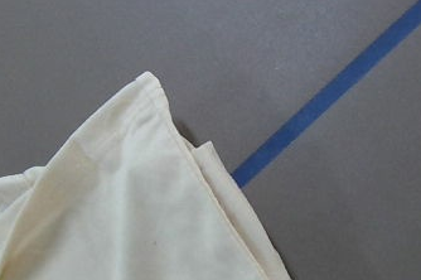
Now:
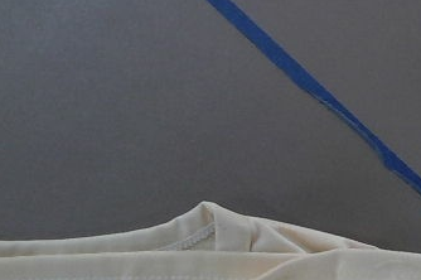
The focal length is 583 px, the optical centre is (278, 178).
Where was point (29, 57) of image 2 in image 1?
[409, 227]
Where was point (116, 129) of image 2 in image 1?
out of view
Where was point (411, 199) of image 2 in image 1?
out of view
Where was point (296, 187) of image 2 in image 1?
out of view
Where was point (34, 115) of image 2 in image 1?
out of view
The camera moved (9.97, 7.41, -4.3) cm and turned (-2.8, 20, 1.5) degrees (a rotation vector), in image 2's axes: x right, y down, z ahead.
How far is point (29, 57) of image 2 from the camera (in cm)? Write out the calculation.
Match in image 1: (409, 227)
Lens distortion: small
Without the rotation = (409, 227) rotated by (2.8, -20, -1.5) degrees = (204, 197)
Shift in x = 204 − 29 = 175 px
Pixels from centre = 204 − 278 = -74 px
Depth = (focal length × move right − pixels from centre × move ahead) / shift = (583 × 9.97 − (-74) × (-4.3)) / 175 = (5812.51 − 318.2) / 175 = 5494.31 / 175 = 31.4 cm
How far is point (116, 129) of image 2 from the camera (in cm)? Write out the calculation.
Match in image 1: out of view, so can't triangulate
Estimated depth ≈ 31.0 cm
